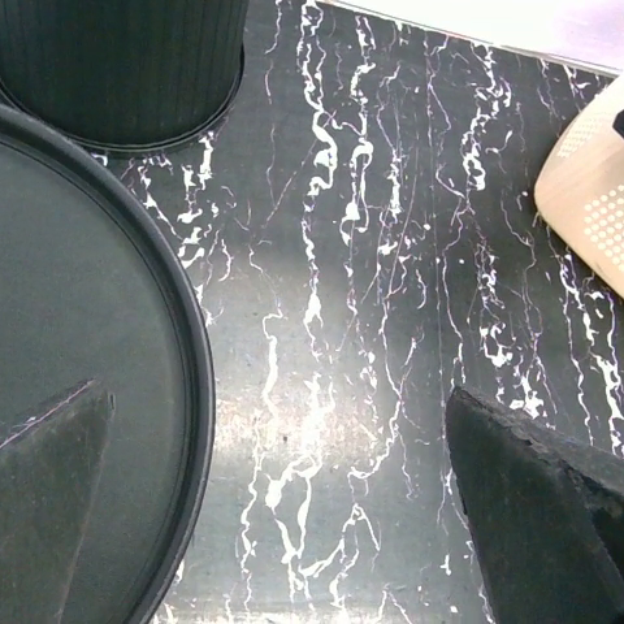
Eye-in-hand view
How far is it, along the gripper's heading, from the fingertips to the dark bin @ (120, 68) in centimeters? Digits only.
32.5

lateral offset of the dark bin @ (120, 68) from the gripper fingers in centimeters? Digits only. Use signs: + is left.
12.1

